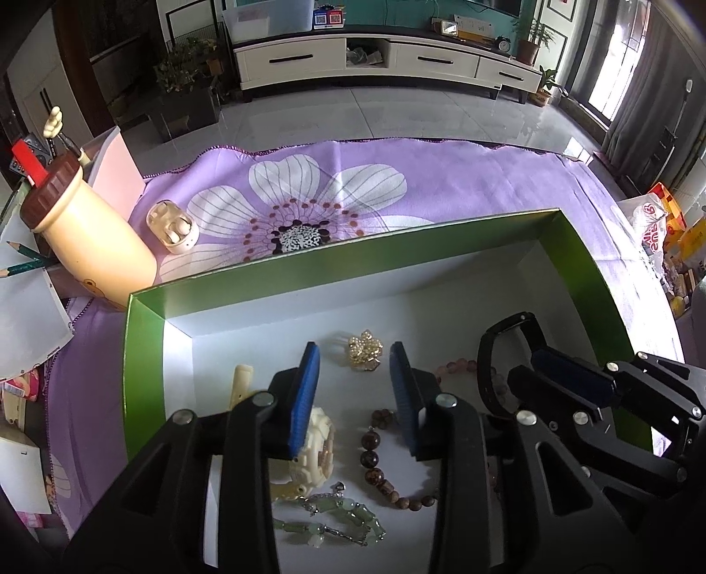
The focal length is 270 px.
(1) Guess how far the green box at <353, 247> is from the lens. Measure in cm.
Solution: From the lens, the green box at <353, 247> is about 12.8 cm away.
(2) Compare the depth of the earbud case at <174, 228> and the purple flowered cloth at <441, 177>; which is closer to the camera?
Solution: In the comparison between the earbud case at <174, 228> and the purple flowered cloth at <441, 177>, the closer to the camera is the earbud case.
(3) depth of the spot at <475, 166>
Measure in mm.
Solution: From the lens, the spot at <475, 166> is about 274 mm away.
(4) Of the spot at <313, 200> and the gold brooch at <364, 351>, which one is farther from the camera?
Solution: Given the gold brooch at <364, 351> and the spot at <313, 200>, the farther one from the lens is the spot at <313, 200>.
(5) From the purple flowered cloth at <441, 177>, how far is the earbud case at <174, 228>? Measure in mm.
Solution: The purple flowered cloth at <441, 177> and the earbud case at <174, 228> are 268 mm apart.
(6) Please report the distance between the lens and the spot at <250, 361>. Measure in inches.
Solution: The z-distance from the camera to the spot at <250, 361> is 6.4 in.
